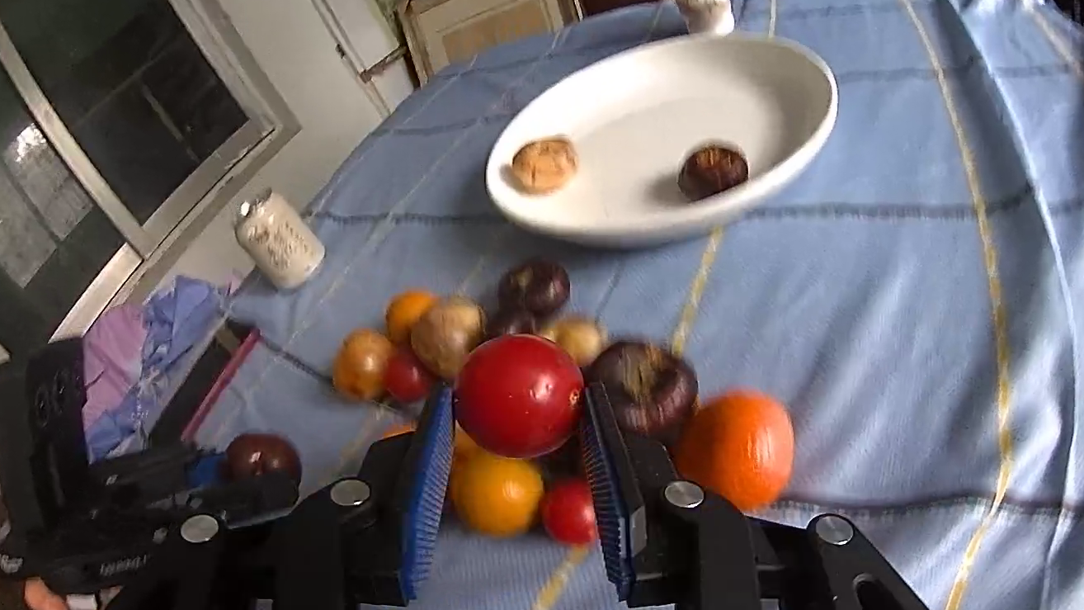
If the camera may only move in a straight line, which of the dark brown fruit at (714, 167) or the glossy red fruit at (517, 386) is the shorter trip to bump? the glossy red fruit
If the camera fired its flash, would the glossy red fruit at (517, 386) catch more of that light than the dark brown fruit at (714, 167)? yes
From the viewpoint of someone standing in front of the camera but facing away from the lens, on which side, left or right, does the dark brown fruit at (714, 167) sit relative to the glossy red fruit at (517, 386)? right
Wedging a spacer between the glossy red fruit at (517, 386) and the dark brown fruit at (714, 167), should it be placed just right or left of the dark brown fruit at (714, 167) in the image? left
